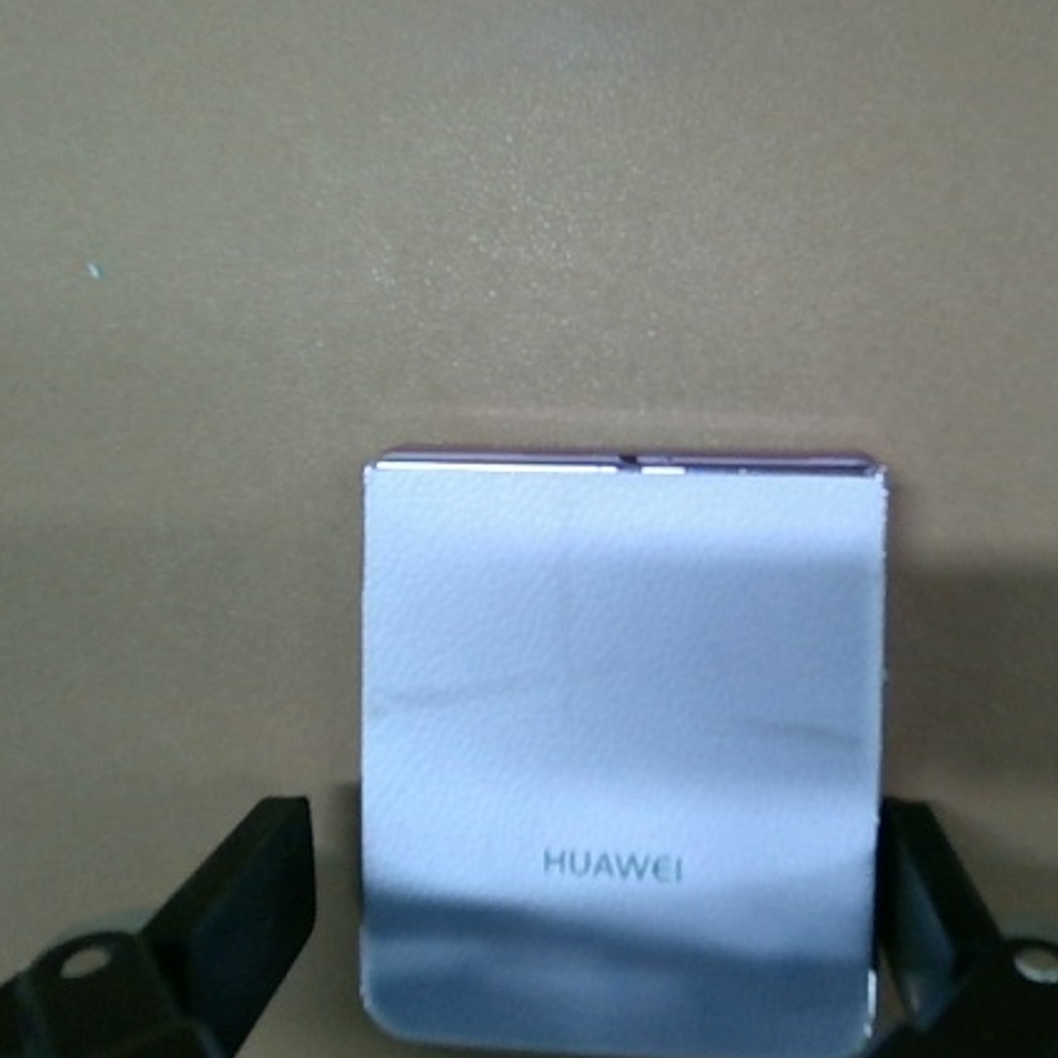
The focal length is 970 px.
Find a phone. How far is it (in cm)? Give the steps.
Position in the image: (625, 747)
Opposite edges: (362, 752), (878, 762)
Size in the image = √((878 − 362)² + (762 − 752)²) = 516 px
True size ≈ 7.2 cm
Depth = focal length × true size / size in the image = 970 × 7.2 / 516 = 13.5 cm
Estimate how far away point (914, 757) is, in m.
0.147
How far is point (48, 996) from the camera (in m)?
0.100
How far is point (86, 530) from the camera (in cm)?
16.2
